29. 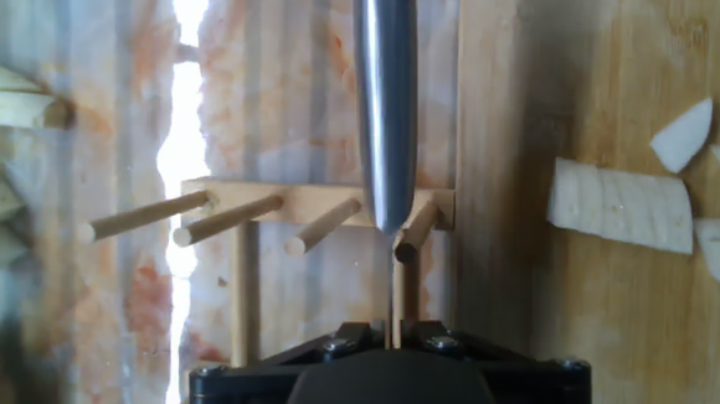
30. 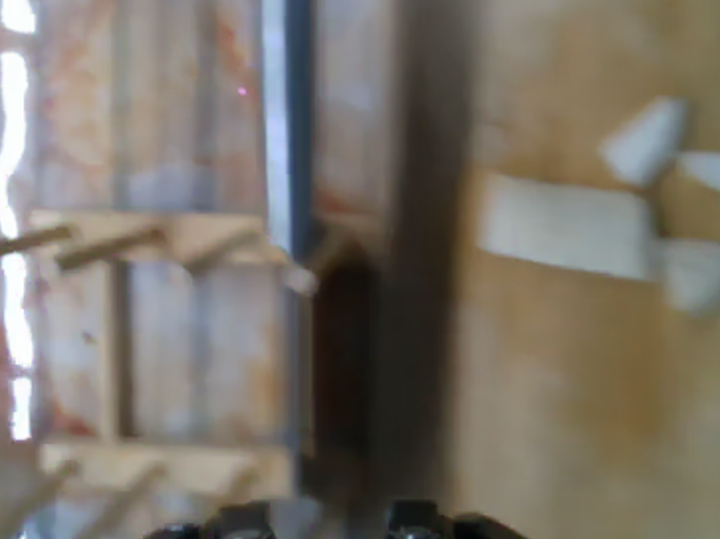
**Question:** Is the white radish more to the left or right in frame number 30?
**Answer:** Right.

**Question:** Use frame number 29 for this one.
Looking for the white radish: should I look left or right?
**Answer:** Right.

